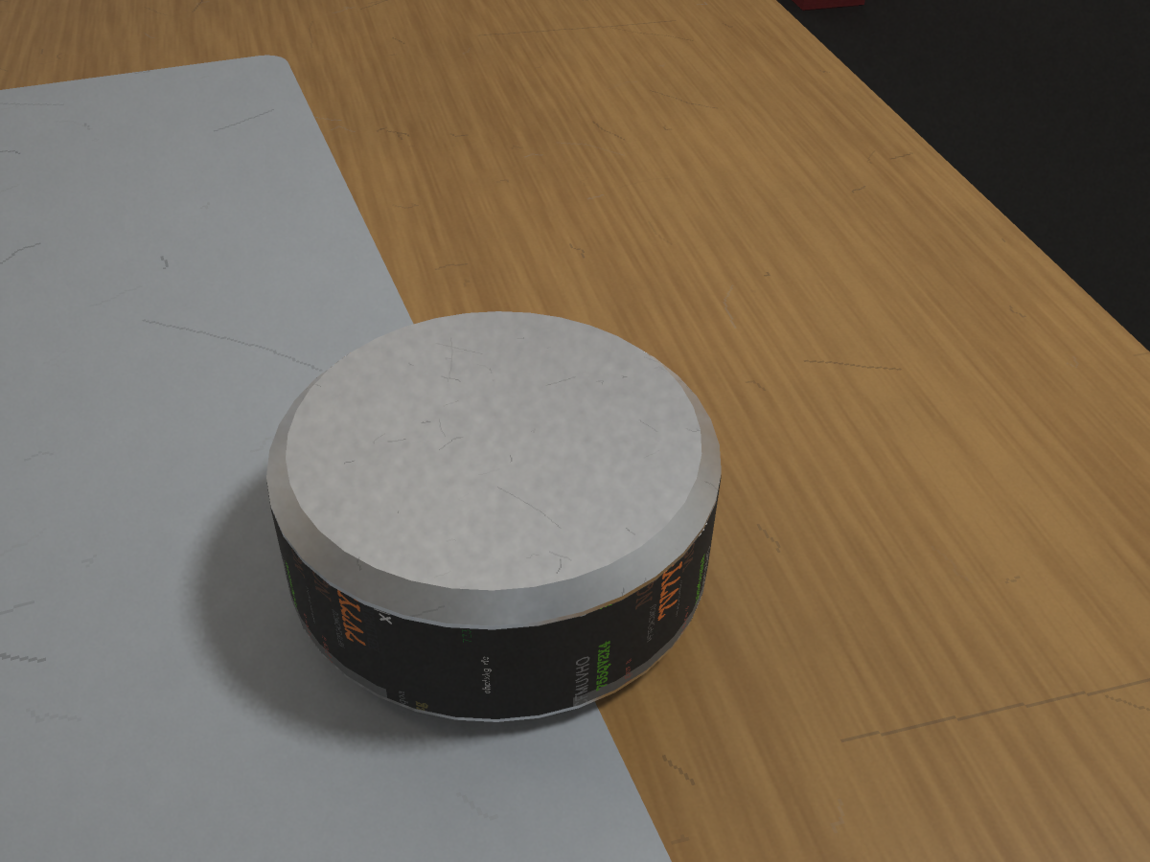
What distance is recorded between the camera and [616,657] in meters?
0.197

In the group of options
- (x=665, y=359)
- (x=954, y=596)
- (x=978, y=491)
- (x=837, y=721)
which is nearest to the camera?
(x=837, y=721)

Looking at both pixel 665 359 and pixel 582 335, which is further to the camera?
pixel 665 359

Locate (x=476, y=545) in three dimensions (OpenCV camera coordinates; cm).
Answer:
(-1.6, 1.9, 18.9)

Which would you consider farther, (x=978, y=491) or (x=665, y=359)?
(x=665, y=359)

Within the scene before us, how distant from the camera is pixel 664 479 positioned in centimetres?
20.2

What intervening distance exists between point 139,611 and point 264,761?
0.149 feet

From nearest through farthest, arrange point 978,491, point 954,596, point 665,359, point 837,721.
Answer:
point 837,721 < point 954,596 < point 978,491 < point 665,359

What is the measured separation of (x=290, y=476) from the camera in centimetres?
20.0

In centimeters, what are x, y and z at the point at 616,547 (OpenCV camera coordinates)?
(0.7, 2.0, 18.9)

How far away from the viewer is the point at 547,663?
0.623 ft

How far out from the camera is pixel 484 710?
197mm

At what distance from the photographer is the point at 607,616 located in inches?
7.39

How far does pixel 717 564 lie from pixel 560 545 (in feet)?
0.182

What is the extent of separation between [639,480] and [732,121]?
0.221m

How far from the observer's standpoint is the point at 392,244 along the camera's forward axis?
32.2cm

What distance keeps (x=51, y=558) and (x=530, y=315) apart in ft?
0.363

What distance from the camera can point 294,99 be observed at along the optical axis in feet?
1.280

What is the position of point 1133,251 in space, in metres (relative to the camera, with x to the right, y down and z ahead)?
(0.954, -0.307, 1.921)

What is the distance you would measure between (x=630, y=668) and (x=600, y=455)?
0.127 ft

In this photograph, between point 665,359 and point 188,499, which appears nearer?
point 188,499

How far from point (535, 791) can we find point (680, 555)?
0.048 metres

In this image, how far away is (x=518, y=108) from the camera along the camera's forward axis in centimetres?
38.8
